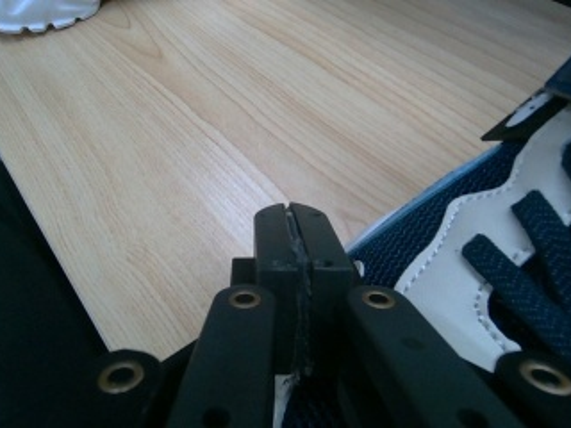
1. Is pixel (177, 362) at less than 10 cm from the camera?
Yes
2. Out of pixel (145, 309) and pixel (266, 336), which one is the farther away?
Pixel (145, 309)
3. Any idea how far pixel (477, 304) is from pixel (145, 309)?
10.9 cm
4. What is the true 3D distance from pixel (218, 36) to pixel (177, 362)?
20.4 cm
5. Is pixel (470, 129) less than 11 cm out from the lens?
No
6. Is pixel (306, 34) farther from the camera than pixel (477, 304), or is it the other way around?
Pixel (306, 34)
